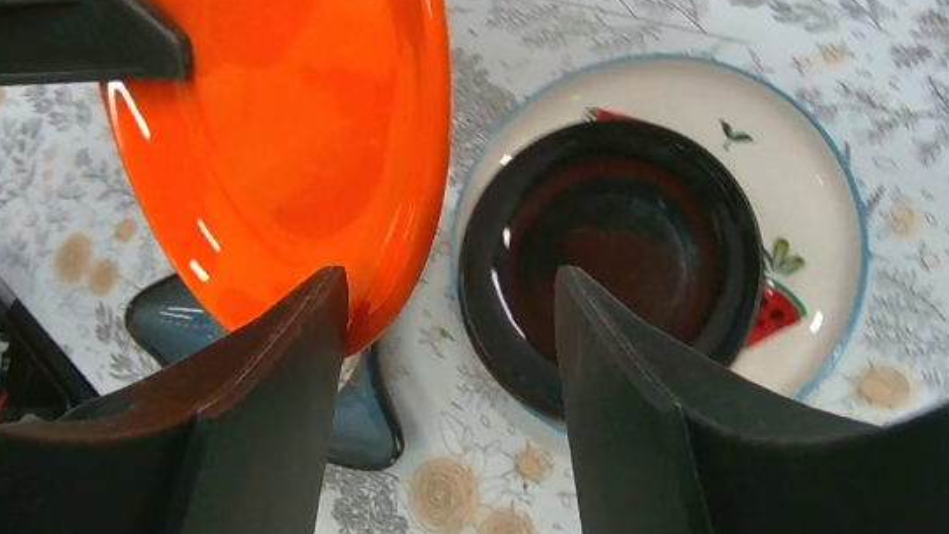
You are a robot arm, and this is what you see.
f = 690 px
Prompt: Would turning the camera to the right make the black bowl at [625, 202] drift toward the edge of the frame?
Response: No

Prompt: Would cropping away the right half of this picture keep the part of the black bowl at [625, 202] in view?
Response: No

